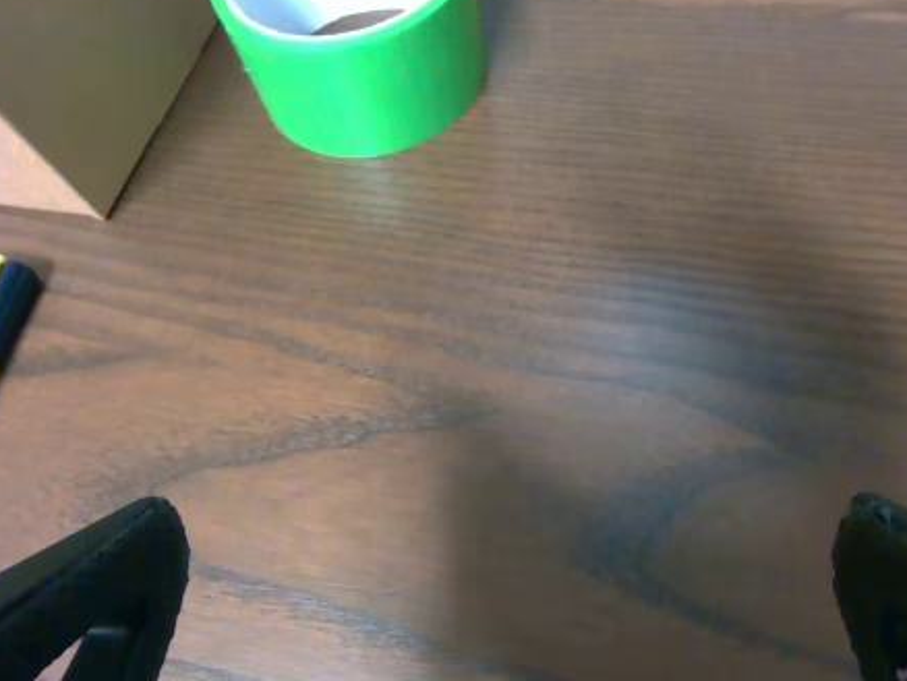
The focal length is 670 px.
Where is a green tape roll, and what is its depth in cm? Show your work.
Position in the image: (369, 90)
Edges: (235, 46), (483, 46)
Apparent size = 483 - 235 = 248 px
True size ≈ 8.2 cm
Distance = focal length * true size / apparent size = 670 * 8.2 / 248 = 22.2 cm
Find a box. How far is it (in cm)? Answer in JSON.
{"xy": [27, 38], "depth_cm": 19.3}
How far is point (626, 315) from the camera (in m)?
0.20
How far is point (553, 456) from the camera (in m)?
0.19
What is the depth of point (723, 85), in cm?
24.7
